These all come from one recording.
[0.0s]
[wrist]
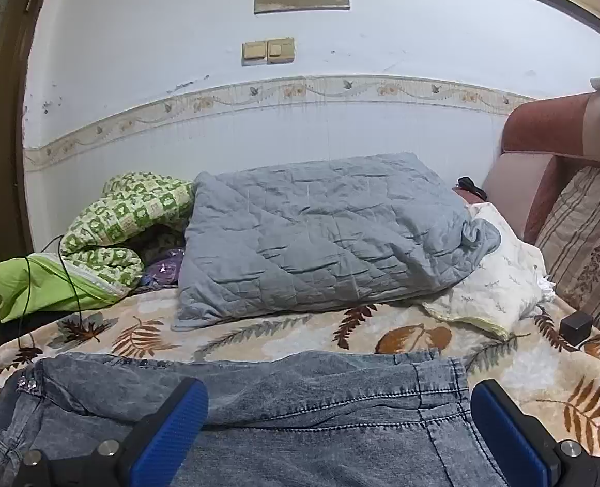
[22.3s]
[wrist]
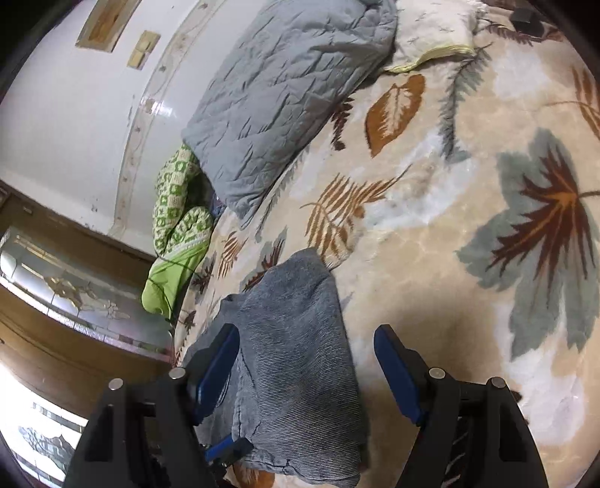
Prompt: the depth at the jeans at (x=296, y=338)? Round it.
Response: 0.20 m.

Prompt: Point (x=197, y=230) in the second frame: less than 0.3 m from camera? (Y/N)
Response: N.

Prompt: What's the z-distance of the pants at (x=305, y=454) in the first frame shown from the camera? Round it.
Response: 0.25 m.

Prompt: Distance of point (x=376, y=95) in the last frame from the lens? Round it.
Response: 0.30 m.

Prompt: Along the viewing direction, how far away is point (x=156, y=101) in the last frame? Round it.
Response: 0.62 m.

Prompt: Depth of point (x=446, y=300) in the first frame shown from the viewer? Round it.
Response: 0.54 m.

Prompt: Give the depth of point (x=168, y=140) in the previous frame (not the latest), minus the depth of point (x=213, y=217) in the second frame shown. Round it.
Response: 0.27 m.

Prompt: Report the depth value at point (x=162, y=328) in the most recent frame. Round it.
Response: 1.05 m.

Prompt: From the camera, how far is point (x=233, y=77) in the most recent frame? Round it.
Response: 0.40 m.

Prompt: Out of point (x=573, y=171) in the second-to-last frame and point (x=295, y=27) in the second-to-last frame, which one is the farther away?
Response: Point (x=295, y=27) in the second-to-last frame.

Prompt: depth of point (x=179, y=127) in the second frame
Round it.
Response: 0.74 m.

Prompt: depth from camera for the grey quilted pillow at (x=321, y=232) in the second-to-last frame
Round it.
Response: 0.61 m.

